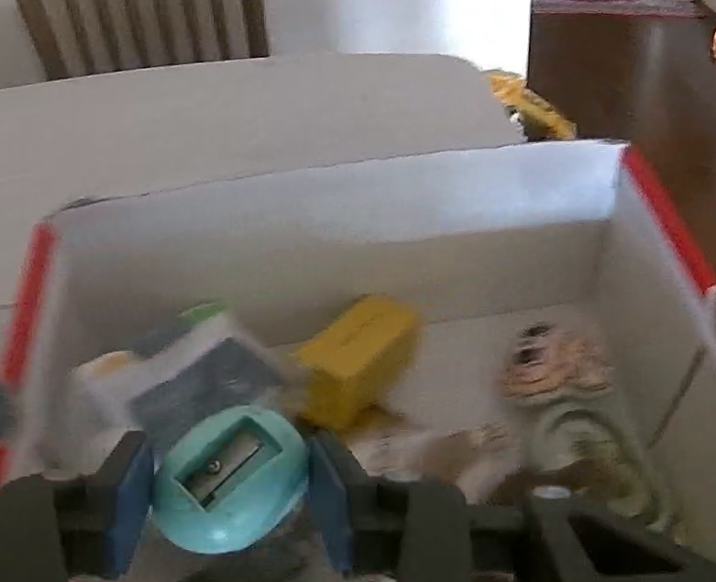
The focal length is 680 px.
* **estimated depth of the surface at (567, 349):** 306 mm.
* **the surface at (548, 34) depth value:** 2068 mm.
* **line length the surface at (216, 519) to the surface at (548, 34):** 2234 mm.
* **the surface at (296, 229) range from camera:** 298 mm.
